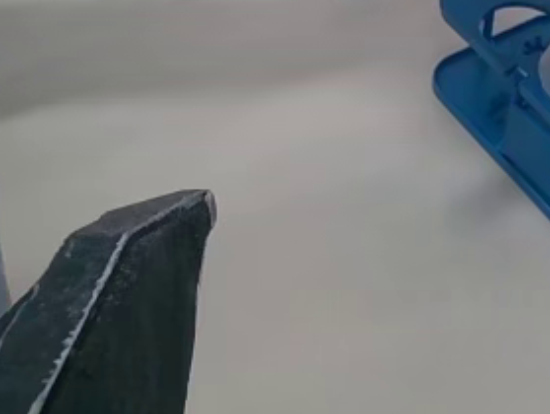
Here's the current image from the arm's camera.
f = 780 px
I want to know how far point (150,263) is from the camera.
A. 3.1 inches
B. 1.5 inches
A.
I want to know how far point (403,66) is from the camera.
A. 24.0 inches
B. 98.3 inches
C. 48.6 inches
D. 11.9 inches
D.
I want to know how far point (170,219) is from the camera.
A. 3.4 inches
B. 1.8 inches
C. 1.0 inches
A.
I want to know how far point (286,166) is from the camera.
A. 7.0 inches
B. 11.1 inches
B.
